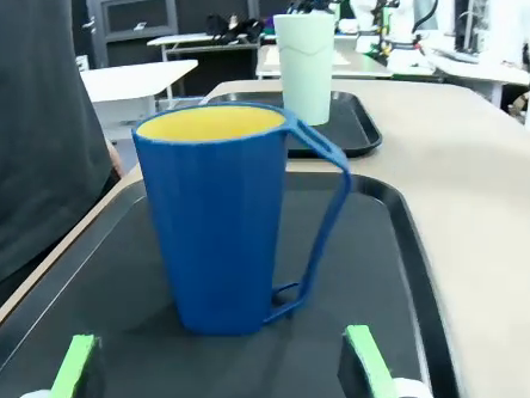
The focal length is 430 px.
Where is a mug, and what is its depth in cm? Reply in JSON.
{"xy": [223, 215], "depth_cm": 19.5}
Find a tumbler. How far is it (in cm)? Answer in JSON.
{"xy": [304, 66], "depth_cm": 56.3}
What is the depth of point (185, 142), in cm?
17.9
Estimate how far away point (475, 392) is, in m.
0.183
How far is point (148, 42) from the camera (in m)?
4.345
